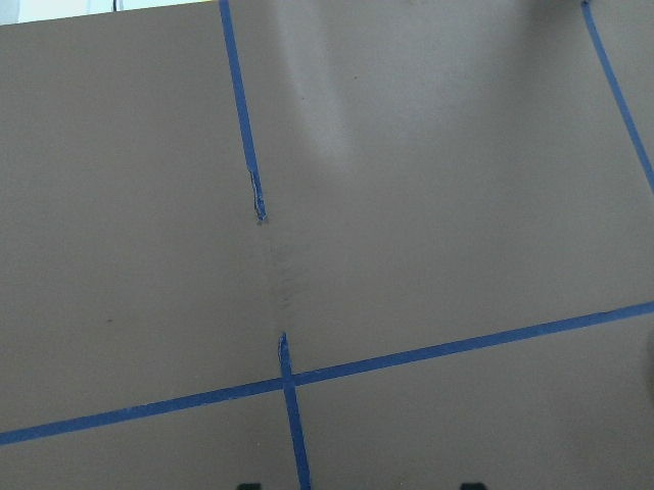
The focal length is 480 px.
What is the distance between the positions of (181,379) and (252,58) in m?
0.326

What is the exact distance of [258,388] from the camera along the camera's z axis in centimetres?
40.9

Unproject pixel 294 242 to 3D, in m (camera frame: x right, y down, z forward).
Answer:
(-0.031, -0.005, 0.446)

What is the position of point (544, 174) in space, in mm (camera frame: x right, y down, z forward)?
(219, -75, 480)

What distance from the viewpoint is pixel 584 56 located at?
519 mm

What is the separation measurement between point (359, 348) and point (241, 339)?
0.104m

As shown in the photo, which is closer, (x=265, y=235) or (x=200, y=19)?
(x=265, y=235)

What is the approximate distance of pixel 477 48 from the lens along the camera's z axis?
1.689ft

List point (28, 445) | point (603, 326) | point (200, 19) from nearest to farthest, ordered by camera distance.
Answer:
point (28, 445) < point (603, 326) < point (200, 19)

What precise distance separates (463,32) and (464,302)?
0.980 feet

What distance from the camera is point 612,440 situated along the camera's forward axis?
0.414 m

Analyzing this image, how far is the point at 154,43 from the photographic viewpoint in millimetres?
494

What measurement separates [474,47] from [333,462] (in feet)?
1.452

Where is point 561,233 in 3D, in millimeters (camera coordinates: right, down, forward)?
(228, -14, 464)

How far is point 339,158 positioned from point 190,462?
0.304 m

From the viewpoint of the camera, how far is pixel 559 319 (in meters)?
0.441

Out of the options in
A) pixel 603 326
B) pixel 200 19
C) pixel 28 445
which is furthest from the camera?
pixel 200 19

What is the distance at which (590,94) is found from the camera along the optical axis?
0.507 m

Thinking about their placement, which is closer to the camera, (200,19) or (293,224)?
(293,224)

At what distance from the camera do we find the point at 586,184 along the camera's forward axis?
0.479 meters

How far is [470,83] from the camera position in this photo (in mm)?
503

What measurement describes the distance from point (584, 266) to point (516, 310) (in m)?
0.083

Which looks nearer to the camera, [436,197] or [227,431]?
[227,431]
